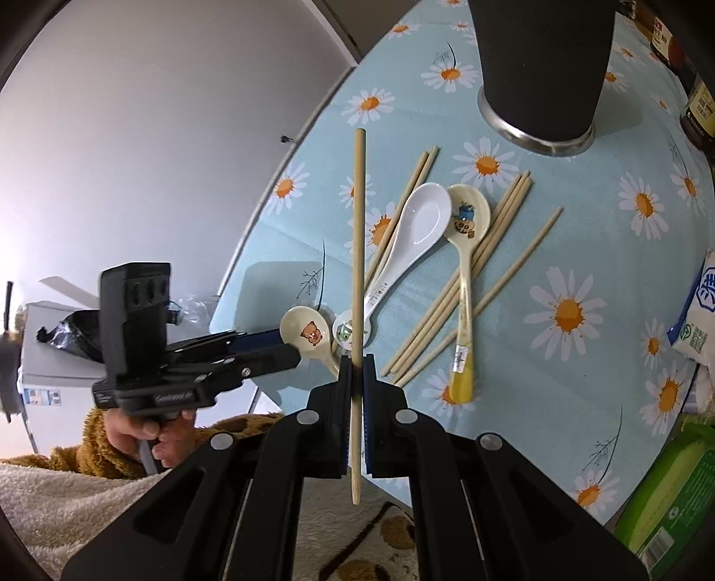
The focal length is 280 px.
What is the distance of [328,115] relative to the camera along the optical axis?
0.269m

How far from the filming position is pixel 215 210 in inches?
49.89

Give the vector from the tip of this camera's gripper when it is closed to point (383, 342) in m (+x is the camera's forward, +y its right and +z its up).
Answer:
(0.080, 0.021, 0.002)

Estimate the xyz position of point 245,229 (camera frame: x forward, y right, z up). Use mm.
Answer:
(1493, -643, 396)

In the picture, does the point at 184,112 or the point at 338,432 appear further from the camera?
the point at 184,112

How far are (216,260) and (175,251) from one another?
0.910 feet

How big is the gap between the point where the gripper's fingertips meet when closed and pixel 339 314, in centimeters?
10.2

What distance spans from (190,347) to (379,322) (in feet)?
0.544

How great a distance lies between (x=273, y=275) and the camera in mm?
265

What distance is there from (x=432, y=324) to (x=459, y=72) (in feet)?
0.882

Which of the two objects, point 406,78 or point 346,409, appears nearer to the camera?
point 346,409

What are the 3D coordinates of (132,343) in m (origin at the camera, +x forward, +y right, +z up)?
(0.143, -0.154, -0.033)

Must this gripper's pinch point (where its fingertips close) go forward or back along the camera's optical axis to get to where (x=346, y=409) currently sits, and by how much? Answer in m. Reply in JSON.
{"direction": "back", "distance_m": 0.044}

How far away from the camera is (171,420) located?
6.50 inches

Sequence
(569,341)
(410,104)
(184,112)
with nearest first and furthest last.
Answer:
1. (569,341)
2. (410,104)
3. (184,112)

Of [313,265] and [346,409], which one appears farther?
[313,265]

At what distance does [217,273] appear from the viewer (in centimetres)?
148.7

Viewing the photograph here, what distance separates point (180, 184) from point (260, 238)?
113.7 cm

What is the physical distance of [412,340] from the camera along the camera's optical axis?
198mm

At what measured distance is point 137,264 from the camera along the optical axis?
0.151m

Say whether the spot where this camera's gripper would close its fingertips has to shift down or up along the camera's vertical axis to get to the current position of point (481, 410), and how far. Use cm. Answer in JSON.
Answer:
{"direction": "down", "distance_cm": 4.5}

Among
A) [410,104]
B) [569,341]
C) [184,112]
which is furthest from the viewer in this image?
[184,112]

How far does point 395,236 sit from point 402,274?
3.1 cm

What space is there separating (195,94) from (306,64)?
679 millimetres

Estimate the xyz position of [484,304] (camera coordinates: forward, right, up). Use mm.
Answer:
(178, 91, -5)

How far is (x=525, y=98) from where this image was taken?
0.432ft

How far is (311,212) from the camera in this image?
25.6 cm
